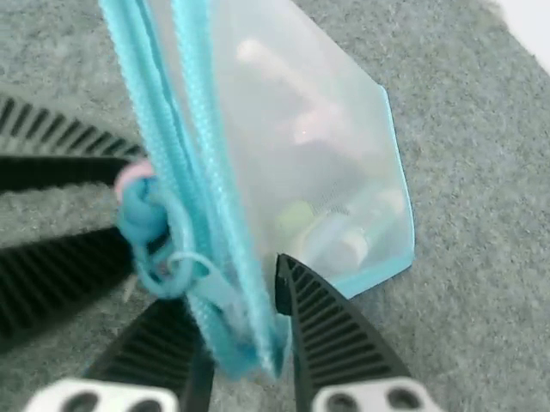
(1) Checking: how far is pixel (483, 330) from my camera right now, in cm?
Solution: approx. 25.4 cm
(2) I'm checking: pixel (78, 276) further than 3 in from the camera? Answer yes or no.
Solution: yes
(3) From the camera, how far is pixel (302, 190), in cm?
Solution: approx. 23.2 cm
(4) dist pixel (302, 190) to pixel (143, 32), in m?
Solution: approx. 0.148 m
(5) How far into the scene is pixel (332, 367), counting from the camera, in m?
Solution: approx. 0.085 m
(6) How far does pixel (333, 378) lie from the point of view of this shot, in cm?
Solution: approx. 8.2 cm
